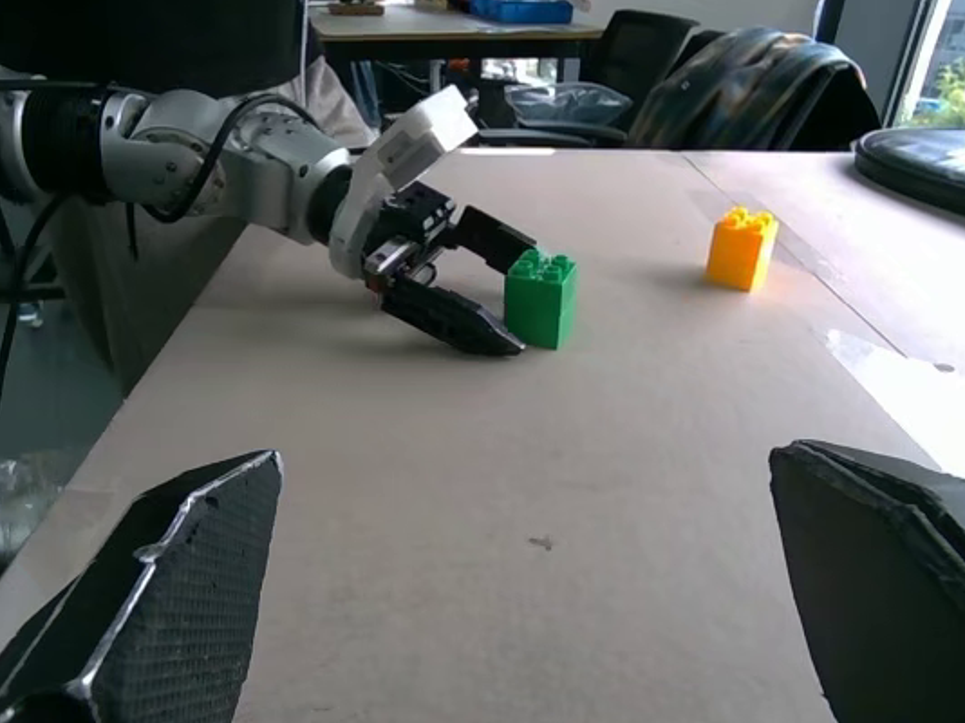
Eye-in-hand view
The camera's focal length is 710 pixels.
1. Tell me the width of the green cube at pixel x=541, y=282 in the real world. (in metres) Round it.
0.03 m
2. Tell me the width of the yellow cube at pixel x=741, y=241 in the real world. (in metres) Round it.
0.04 m
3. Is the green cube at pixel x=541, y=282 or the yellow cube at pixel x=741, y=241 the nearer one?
the green cube
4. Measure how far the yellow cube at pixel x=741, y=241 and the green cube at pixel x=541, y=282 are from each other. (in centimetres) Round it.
15 cm
